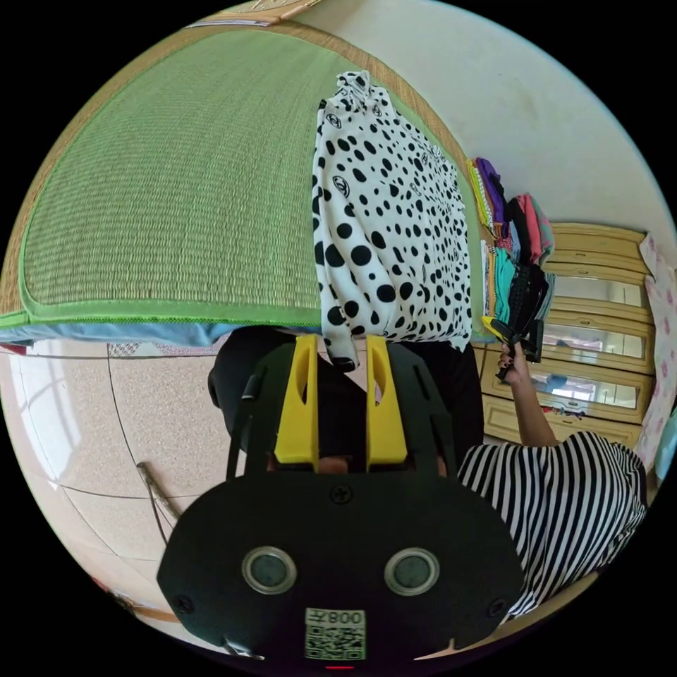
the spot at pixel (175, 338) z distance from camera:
169 millimeters
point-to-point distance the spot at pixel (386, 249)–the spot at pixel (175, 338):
307 millimeters
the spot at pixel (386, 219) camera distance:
283 millimeters
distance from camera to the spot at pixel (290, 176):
180 millimeters
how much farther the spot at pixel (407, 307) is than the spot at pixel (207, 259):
166 millimeters
